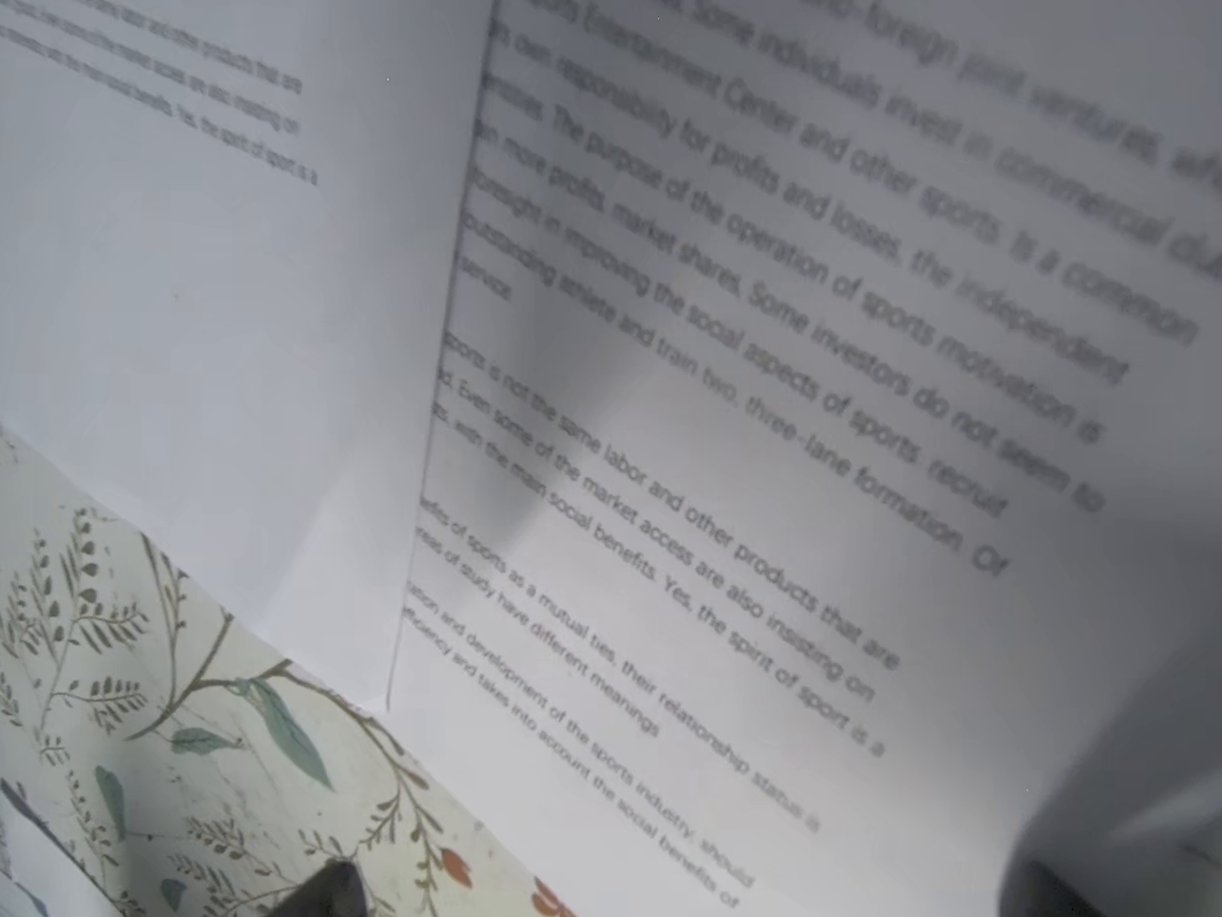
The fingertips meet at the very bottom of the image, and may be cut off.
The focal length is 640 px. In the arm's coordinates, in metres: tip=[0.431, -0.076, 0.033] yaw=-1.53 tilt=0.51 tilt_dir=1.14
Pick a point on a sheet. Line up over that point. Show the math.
Sheet: pixel (183, 162)
Spot straight below the gripper: (736, 811)
Error right in the picture ≈ -0.124 m
Error up in the picture ≈ 0.111 m
Picture right, in the arm's axes = (cos(yaw), sin(yaw)) = (cos(-1.53), sin(-1.53)) = (0.041, -0.999)
Picture up, in the arm's axes = (-sin(yaw), cos(yaw)) = (0.999, 0.041)
Move = error right × picture right + error up × picture up = -0.124 × (0.041, -0.999) + 0.111 × (0.999, 0.041) = (0.106, 0.128) m
Goal = tip + move = (0.431, -0.076) + (0.106, 0.128) = (0.537, 0.052) m
Distance to move = √(0.106² + 0.128²) = 0.166 m
Lined up before moving (within 0.02 m)? 0.166 ≥ 0.02, so no
